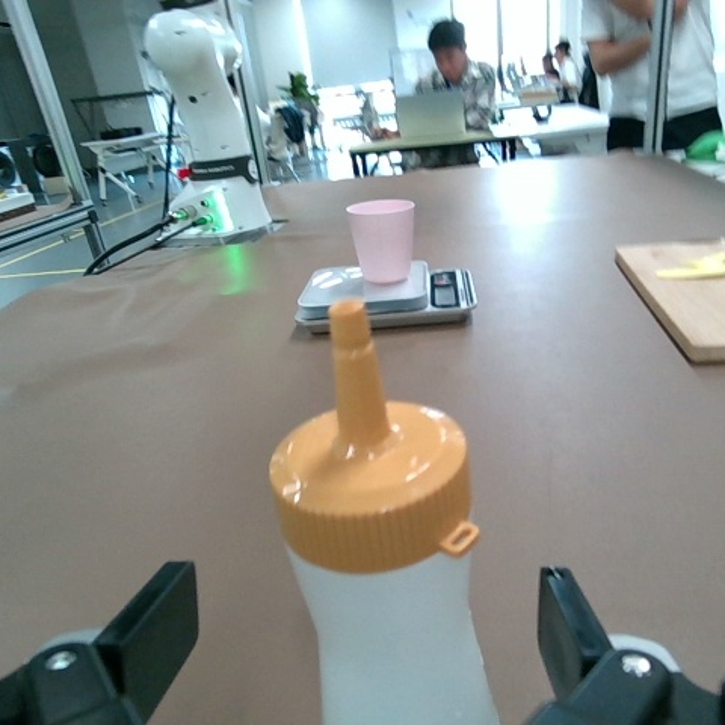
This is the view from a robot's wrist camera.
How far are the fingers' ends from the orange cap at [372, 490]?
4.2 centimetres
